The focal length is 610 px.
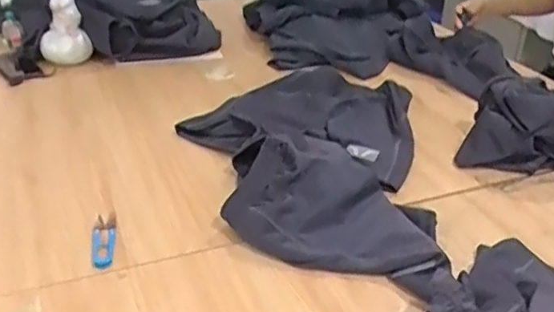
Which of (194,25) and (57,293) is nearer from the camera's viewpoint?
(57,293)

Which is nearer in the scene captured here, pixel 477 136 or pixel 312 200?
pixel 312 200

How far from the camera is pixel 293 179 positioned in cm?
85.3

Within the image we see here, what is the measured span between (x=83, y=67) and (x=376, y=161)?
0.68m

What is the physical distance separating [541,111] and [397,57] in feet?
1.40

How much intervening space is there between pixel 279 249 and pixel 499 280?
27.5 centimetres

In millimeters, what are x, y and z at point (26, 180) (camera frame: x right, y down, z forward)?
(-383, 38, 932)

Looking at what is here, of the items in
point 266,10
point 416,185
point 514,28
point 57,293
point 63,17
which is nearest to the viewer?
point 57,293

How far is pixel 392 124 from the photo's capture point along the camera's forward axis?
3.558 ft

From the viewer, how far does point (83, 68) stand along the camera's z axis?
1291 millimetres

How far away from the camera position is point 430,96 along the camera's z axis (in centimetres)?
117.3

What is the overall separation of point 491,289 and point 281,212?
27.8 cm

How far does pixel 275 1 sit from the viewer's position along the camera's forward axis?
4.822ft

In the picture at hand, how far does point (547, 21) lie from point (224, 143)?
156.9 centimetres

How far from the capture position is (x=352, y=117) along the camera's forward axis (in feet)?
3.64

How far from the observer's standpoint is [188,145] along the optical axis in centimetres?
106.6

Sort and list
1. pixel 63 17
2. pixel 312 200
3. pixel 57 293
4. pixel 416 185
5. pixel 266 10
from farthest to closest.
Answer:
pixel 266 10, pixel 63 17, pixel 416 185, pixel 312 200, pixel 57 293

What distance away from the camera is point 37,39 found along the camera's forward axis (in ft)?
4.22

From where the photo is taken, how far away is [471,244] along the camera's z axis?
2.683 feet

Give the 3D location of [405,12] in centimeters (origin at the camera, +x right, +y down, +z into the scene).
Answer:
(31.0, -34.6, 147.1)

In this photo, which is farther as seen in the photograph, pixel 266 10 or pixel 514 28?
pixel 514 28

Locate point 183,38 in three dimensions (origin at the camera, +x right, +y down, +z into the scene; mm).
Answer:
(-208, -263, 1360)

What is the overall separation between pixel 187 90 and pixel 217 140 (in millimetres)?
232
